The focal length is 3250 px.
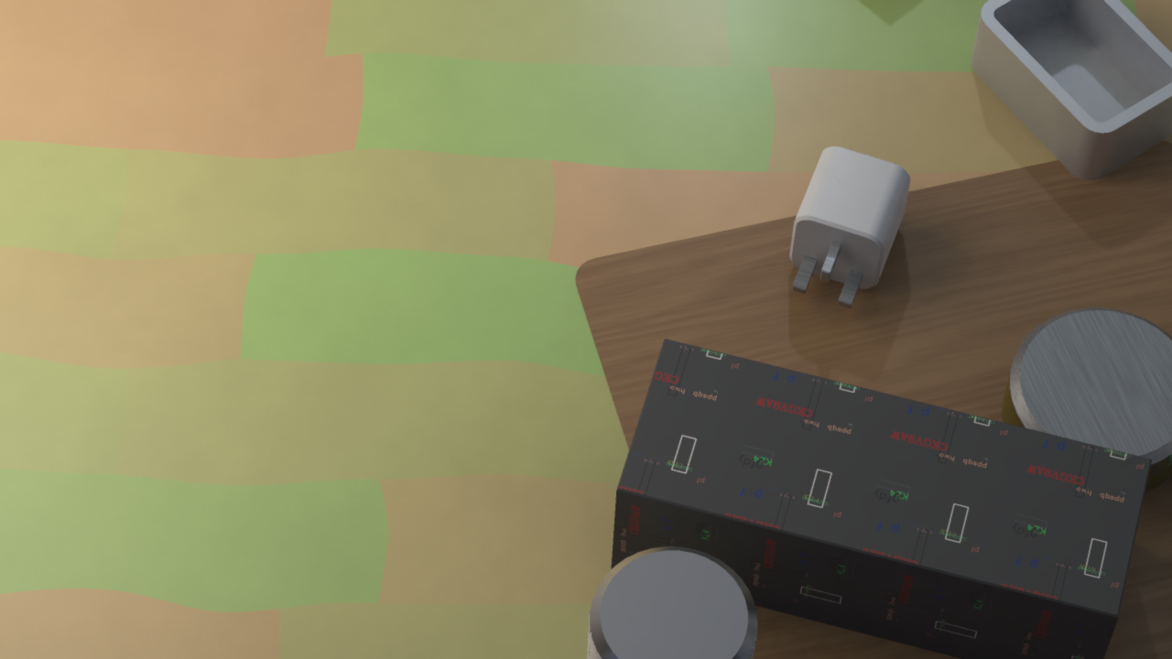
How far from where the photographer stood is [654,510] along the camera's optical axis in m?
1.365

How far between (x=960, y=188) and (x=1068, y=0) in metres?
0.117

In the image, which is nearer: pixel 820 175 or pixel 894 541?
pixel 894 541

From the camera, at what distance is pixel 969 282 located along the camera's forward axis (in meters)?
1.504

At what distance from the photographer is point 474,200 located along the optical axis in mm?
1523

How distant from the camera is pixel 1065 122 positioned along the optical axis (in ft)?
4.987

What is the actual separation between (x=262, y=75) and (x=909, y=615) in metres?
0.421

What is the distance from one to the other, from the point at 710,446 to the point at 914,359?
0.151 m

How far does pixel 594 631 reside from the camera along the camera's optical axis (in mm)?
1268

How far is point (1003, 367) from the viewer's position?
4.855 ft

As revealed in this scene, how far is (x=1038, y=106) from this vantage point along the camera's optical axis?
1534mm

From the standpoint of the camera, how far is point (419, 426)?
4.778ft

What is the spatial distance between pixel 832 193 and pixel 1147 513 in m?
0.201

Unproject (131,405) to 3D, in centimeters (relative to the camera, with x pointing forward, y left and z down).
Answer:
(145.8, 20.4, 3.4)

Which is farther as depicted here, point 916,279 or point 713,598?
point 916,279

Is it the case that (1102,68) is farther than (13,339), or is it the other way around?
(1102,68)

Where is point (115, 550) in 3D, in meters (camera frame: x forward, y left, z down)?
(1.418, 0.205, 0.097)
